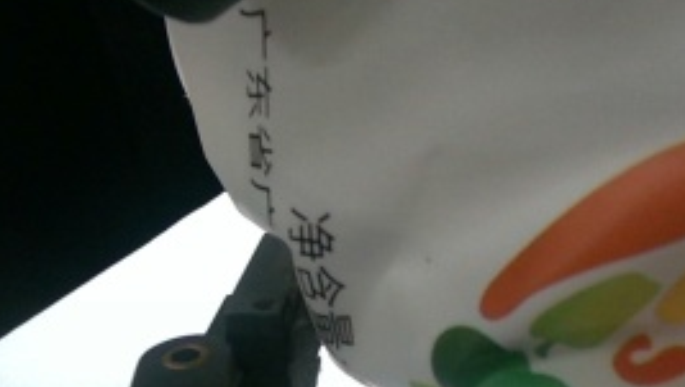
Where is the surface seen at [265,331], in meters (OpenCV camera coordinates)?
(-0.011, 0.020, 0.079)

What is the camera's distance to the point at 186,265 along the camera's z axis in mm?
458

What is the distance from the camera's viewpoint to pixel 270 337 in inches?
3.12

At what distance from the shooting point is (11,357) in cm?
38.1

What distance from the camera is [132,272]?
0.47 metres

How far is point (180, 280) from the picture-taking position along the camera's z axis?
1.425ft

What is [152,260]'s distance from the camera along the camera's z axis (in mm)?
484

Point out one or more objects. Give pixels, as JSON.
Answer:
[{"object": "white packet", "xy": [604, 114]}]

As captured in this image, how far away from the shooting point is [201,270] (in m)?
0.44

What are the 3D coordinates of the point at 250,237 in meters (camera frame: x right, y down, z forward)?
(-0.079, 0.038, 0.486)

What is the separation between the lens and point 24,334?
40.8cm
